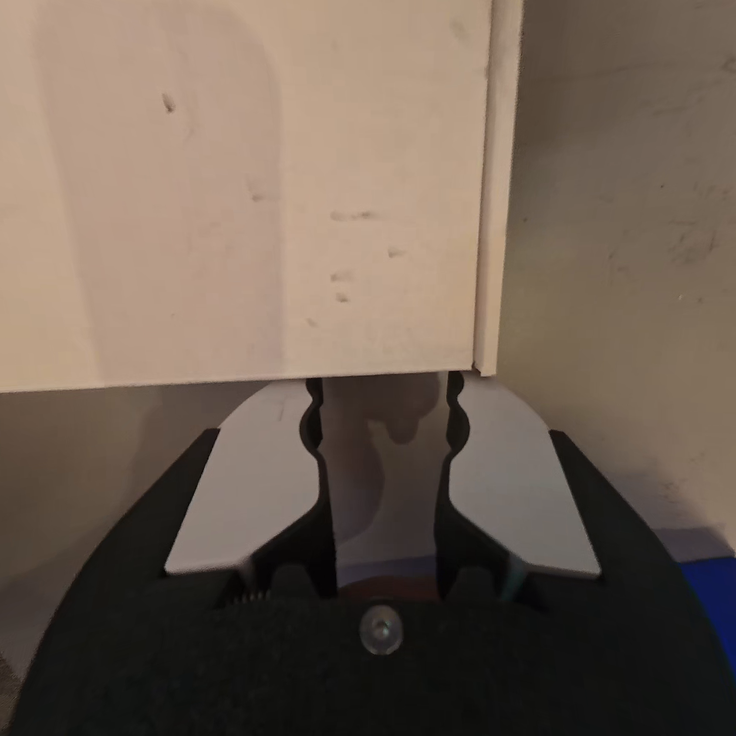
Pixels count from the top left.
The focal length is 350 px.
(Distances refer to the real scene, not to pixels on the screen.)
the spot at pixel (303, 97) to the spot at pixel (126, 388) dist - 14.3 centimetres
measured depth of the spot at pixel (554, 222) - 14.3 centimetres
closer to viewer the spot at pixel (126, 388) vs the spot at pixel (281, 558) - The spot at pixel (281, 558)
more distant: the spot at pixel (649, 441) or the spot at pixel (316, 323) - The spot at pixel (649, 441)
which farther the spot at pixel (665, 89) vs the spot at pixel (303, 97) - The spot at pixel (665, 89)
